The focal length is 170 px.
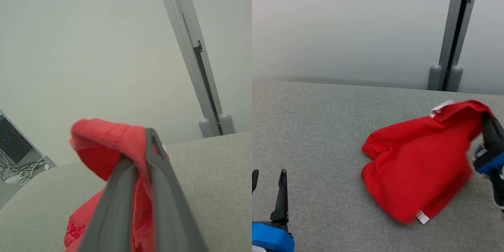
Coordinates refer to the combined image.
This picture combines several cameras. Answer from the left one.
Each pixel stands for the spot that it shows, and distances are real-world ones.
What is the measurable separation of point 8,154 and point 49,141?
114.3 cm

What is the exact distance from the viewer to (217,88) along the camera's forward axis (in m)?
0.51

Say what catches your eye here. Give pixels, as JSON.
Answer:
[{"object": "red cloth", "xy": [110, 140]}]

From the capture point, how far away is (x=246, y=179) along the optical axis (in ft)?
0.72

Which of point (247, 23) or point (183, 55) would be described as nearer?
point (247, 23)

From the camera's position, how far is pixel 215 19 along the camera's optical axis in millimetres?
407

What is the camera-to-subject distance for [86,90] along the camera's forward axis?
694 mm

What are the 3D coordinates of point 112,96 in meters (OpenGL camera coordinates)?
(-0.049, 0.116, -0.664)

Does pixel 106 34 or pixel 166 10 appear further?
pixel 106 34

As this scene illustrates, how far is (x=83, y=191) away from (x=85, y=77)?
42.6cm

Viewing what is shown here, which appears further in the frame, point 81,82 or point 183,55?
point 81,82

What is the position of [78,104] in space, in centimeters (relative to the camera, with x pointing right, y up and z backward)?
(-20.4, 9.2, -75.9)

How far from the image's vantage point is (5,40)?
27.12 inches

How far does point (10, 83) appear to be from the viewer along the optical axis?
0.82 m

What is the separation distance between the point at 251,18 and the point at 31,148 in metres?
2.20

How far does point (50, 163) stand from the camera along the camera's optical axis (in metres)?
1.15

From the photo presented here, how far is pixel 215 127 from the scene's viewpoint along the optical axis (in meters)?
0.59

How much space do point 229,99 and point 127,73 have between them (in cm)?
34.6
